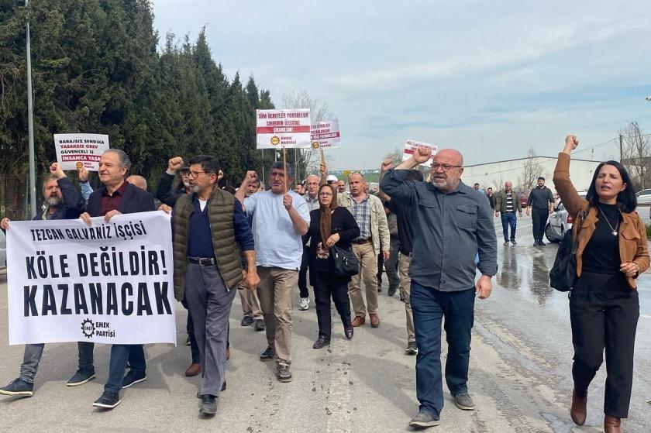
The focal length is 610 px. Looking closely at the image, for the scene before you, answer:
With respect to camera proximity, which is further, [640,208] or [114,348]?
[640,208]

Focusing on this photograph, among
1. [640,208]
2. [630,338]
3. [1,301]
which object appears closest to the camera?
[630,338]

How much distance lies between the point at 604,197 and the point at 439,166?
116 centimetres

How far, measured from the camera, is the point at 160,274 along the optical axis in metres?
5.27

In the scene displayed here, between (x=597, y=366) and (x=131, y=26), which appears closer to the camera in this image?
(x=597, y=366)

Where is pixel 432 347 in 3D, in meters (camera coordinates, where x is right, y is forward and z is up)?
(0.79, 4.52, -0.96)

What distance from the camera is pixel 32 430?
4.48m

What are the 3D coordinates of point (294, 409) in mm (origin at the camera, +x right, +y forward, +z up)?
(-241, 4840, -1521)

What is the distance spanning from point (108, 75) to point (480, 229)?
26269 millimetres

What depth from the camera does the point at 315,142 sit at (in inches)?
594

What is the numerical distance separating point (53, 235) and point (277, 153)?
4287cm

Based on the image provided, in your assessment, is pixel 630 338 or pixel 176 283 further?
pixel 176 283

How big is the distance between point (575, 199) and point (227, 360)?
373cm

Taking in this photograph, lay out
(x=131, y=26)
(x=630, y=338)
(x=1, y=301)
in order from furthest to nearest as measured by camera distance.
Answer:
1. (x=131, y=26)
2. (x=1, y=301)
3. (x=630, y=338)

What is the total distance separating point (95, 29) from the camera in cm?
2659

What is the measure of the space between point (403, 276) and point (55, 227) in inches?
146

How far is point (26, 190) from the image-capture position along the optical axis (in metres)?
24.6

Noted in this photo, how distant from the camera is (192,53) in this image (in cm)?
4772

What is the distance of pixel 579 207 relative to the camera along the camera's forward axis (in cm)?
444

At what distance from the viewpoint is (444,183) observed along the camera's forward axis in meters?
4.56

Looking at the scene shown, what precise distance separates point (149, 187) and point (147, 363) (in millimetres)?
29485

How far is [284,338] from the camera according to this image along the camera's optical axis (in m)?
5.62

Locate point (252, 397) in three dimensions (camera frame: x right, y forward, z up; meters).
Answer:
(-0.62, 5.16, -1.52)
